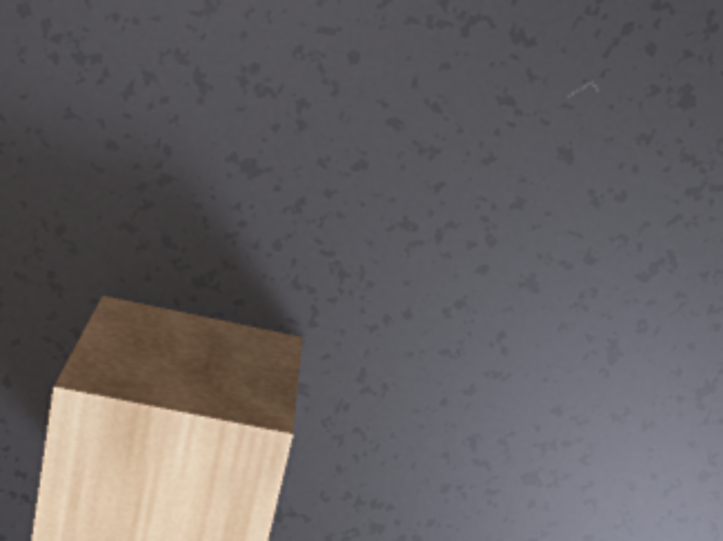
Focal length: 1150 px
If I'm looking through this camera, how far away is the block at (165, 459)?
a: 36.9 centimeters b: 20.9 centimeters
b
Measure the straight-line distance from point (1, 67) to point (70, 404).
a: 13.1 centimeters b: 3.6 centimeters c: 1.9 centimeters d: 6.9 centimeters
d
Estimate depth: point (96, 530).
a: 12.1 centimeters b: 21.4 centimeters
b
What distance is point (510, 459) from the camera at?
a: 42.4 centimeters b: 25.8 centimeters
b
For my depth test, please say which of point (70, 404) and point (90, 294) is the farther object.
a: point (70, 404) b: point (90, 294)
b
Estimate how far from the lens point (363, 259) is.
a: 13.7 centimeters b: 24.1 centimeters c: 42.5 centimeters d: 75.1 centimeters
b
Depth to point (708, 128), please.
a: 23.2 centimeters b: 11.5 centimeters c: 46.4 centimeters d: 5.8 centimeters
a
